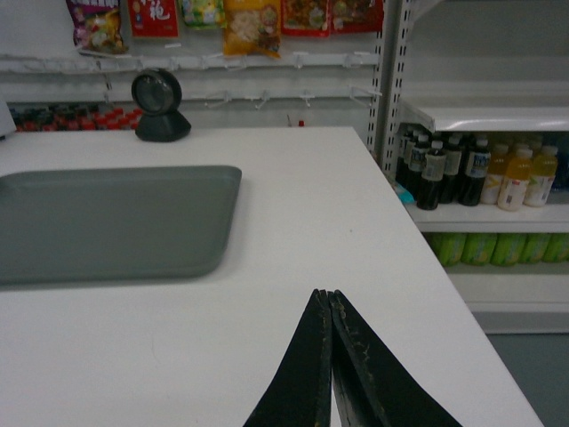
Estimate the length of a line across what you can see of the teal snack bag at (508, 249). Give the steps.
Real span ≈ 9.7 cm
Endpoints: (496, 245), (521, 253)
Apparent span = sqrt((521 - 496)^2 + (253 - 245)^2) = 26 px
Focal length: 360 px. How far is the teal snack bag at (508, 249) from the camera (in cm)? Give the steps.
Depth = focal length * real span / apparent span = 360 * 9.7 / 26 = 134.3 cm
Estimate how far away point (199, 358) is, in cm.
25.1
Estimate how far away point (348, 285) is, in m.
0.323
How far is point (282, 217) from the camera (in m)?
0.434
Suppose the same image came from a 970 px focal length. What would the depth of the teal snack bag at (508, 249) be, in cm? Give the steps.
Depth = focal length * real span / apparent span = 970 * 9.7 / 26 = 361.9 cm
